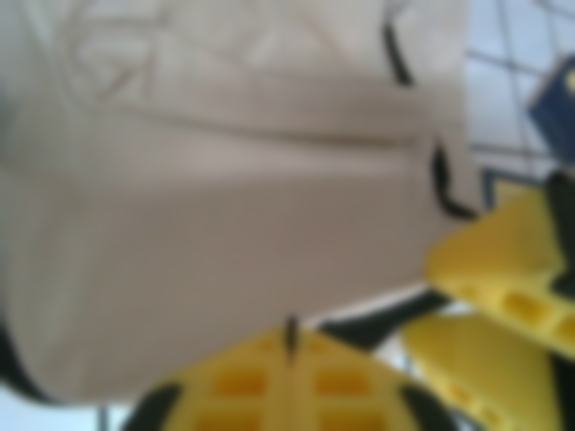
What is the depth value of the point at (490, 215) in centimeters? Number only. 10.9
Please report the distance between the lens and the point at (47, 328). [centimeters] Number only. 15.9
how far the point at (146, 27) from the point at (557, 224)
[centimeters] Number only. 20.2
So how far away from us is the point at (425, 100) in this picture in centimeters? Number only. 28.3
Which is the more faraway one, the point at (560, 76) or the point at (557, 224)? point at (560, 76)
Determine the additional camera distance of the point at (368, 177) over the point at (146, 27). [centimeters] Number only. 6.5
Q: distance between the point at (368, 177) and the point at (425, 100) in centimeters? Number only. 9.0
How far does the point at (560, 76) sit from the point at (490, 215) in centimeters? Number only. 43.1
